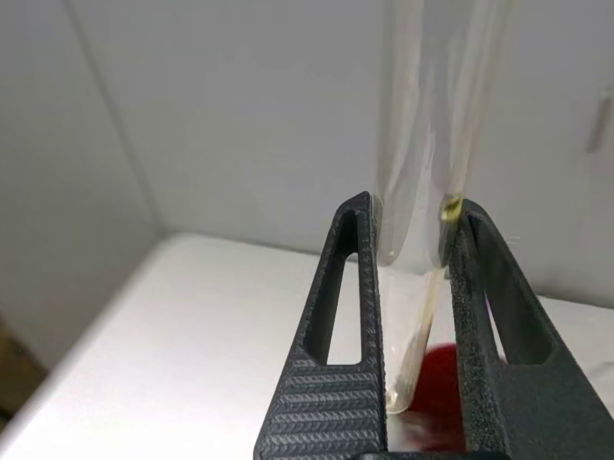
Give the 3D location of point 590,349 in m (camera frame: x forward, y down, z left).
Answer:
(0.400, 0.102, -0.241)

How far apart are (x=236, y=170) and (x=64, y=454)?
0.267m

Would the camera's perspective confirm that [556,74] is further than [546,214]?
No

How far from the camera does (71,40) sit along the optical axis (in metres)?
0.444

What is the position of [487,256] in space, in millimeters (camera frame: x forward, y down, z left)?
(107, 6, -40)

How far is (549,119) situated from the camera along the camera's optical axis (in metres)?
0.338

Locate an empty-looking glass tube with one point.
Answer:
(418, 104)

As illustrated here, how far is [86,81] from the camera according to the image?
470 mm

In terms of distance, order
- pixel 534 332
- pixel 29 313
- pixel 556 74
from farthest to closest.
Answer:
1. pixel 29 313
2. pixel 556 74
3. pixel 534 332

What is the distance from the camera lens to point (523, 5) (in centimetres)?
29.7

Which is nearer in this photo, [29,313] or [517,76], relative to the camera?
[517,76]

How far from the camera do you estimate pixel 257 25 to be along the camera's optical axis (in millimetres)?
373

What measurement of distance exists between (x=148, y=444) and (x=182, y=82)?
289 millimetres

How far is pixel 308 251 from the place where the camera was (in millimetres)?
526

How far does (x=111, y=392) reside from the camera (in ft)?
1.434

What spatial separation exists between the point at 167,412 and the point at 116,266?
308 mm

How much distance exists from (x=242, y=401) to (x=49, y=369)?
0.780m

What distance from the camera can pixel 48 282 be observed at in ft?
2.540
